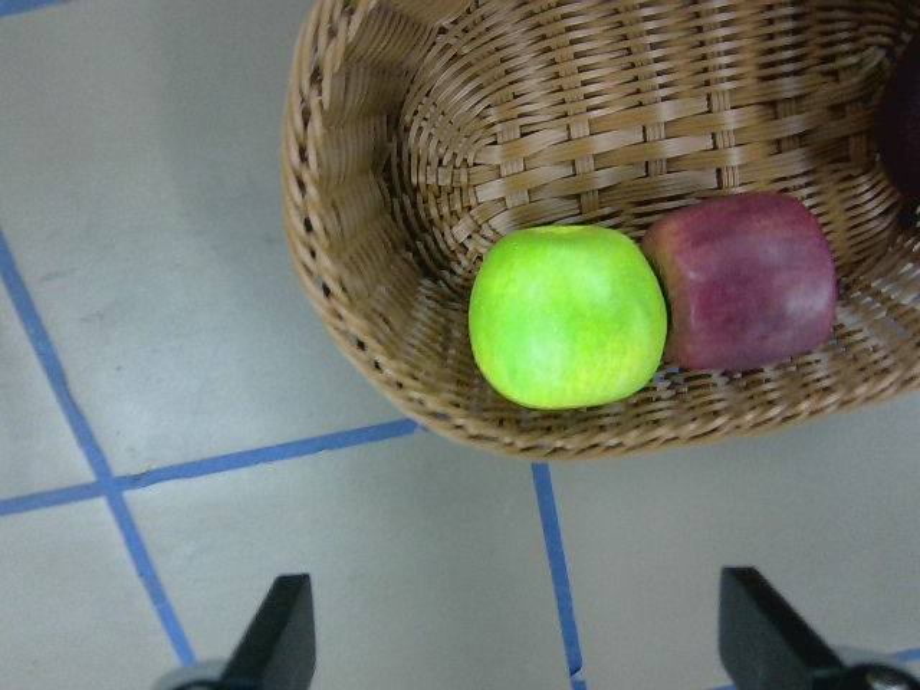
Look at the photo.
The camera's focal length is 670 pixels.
The planar move that aligns the end effector with the green apple at (567, 316) is 2.7 centimeters to the right and 5.8 centimeters up.
The arm's lateral step to align the jaws with the basket at (347, 286) is 5.9 centimeters to the left.
In image space, the end effector points at the basket at (347, 286) after moving up.
